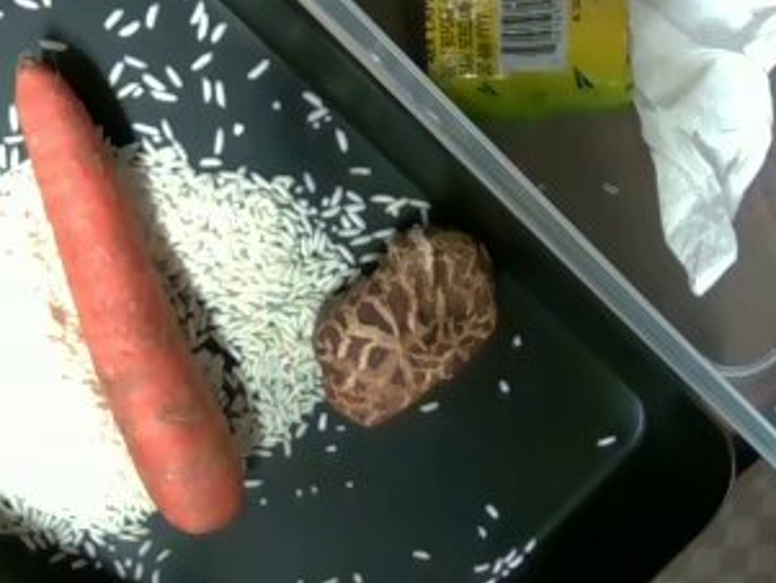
Suppose the arm on whichever side of the frame is closer handles the carrot. Is that the left-side arm?
A. no B. yes
B

If the carrot gets towed away from the middle of the image, which side goes first, right or left?
A. right B. left
B

